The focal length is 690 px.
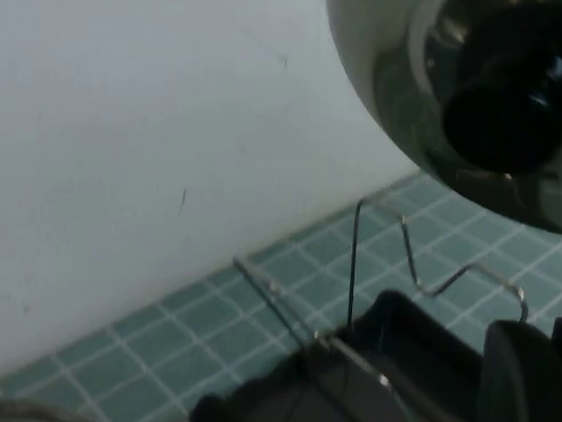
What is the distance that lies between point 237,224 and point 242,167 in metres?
0.064

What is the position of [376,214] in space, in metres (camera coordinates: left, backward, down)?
(-0.106, -0.767, 0.004)

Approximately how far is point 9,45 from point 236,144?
219mm

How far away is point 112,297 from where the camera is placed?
0.602 metres

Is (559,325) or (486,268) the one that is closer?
(559,325)

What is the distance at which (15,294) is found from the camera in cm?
53.5

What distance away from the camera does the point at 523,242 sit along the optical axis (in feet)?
2.384

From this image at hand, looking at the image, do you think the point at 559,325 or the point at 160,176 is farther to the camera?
the point at 160,176

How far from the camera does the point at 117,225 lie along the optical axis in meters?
0.564

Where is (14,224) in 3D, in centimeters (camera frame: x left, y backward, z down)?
(19.4, -50.1, 0.9)

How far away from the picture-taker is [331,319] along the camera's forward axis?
622mm

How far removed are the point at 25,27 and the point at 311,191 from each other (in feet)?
1.128

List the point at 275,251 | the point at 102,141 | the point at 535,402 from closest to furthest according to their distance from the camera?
the point at 535,402
the point at 102,141
the point at 275,251

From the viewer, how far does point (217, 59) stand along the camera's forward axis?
54.7cm

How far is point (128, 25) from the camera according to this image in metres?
0.482

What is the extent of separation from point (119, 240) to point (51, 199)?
7.7 centimetres

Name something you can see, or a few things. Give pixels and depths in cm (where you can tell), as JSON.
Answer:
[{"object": "lid", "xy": [388, 40]}, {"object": "rack", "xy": [410, 347], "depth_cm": 59.4}]

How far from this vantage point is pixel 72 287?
1.860 ft
